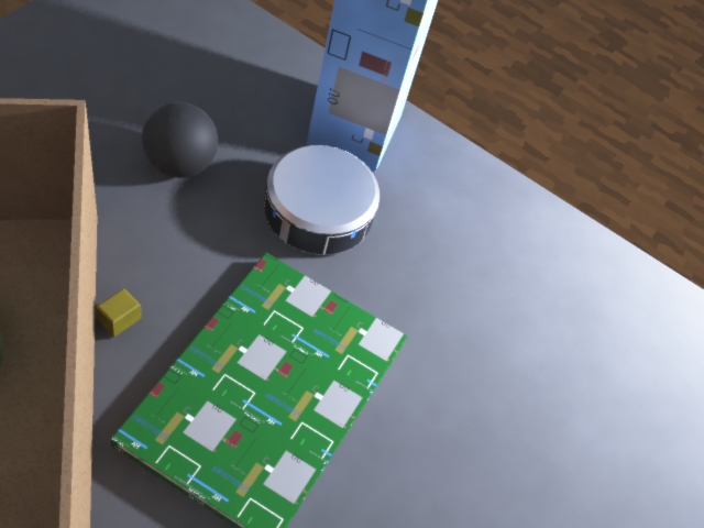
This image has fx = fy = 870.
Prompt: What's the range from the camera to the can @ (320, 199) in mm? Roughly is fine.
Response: 640

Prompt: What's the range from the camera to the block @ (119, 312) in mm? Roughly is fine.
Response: 575

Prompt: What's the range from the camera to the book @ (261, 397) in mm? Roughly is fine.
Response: 567

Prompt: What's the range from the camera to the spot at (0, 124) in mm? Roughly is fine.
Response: 542

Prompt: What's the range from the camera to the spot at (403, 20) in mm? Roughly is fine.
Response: 588

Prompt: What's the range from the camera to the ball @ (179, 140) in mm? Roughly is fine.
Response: 629

